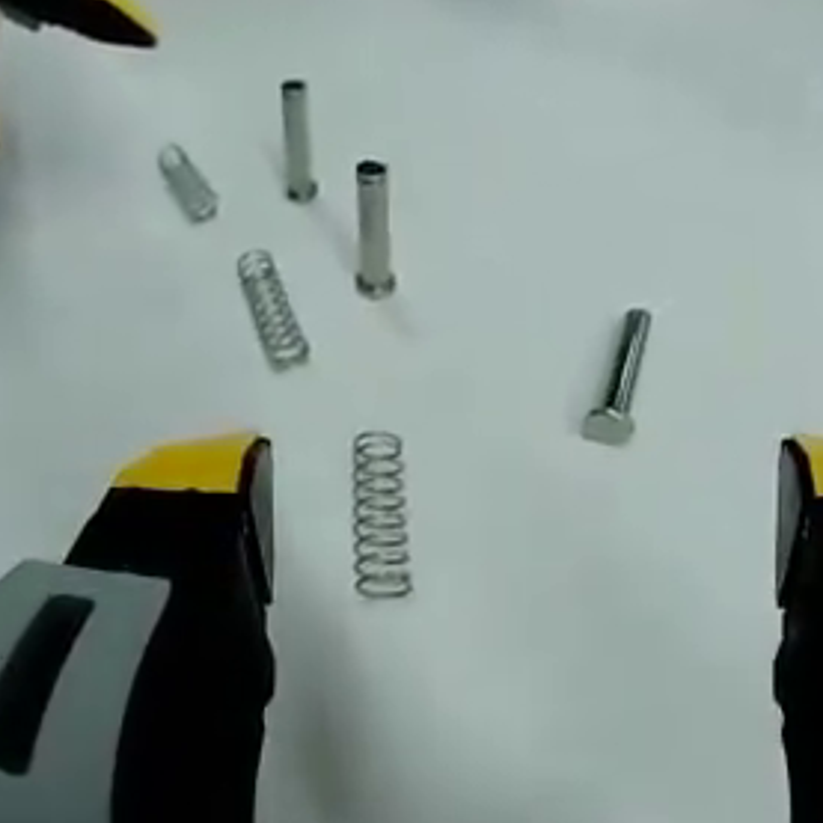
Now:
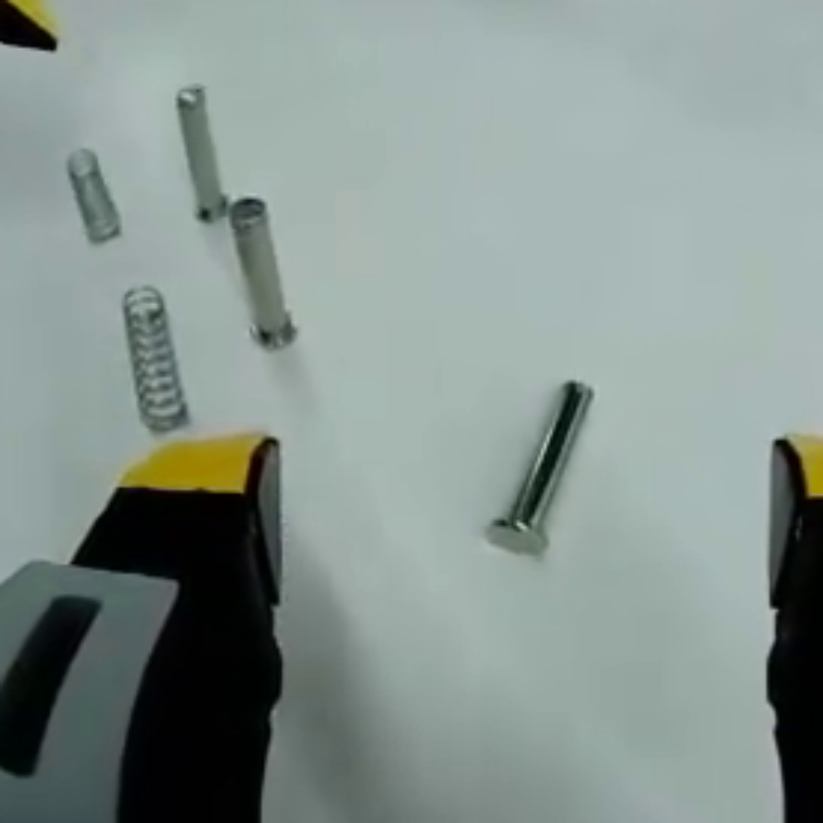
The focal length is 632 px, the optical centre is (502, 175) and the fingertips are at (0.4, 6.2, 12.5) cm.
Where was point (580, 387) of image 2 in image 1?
[641, 313]
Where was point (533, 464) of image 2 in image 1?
[611, 370]
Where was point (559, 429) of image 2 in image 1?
[630, 342]
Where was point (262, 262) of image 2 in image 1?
[378, 218]
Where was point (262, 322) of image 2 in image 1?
[369, 276]
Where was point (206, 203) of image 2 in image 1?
[295, 186]
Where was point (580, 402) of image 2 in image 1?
[642, 323]
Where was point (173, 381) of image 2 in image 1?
[291, 328]
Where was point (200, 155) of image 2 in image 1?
[297, 141]
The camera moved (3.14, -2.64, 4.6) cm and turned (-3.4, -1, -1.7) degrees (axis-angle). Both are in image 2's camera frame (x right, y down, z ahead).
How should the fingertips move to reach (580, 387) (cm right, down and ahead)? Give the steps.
Match in image 1: (641, 313)
Lens distortion: small
With the camera's turn undone = (641, 313) rotated by (3.4, 1, 1.7) degrees = (647, 279)
Shift in y = 279 - 387 = -108 px
Pixels from centre = 279 - 175 = 104 px
Depth = (focal length * move down - pixels from centre * move ahead) / shift = (632 * (-2.64) - 104 * 4.6) / (-108) = (-1668.48 - 478.4) / (-108) = -2146.88 / (-108) = 19.9 cm
Right of the camera: about 2.6 cm
Down from the camera: about 7.0 cm
Offset = (right, down, depth) - fingertips = (2.6, 7.0, 19.9) - (0.4, 6.2, 12.5) = (2.2, 0.8, 7.4) cm
Would closing now pinch that exact spot? no
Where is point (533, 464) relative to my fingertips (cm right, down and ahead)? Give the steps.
Match in image 1: (611, 370)
Lens distortion: too large to triangulate
Estimated depth: about 17.3 cm
Right of the camera: about 0.9 cm
Down from the camera: about 8.6 cm
Offset = (right, down, depth) - fingertips = (0.9, 8.6, 17.3) - (0.4, 6.2, 12.5) = (0.5, 2.4, 4.8) cm
Would closing now pinch that exact spot? no
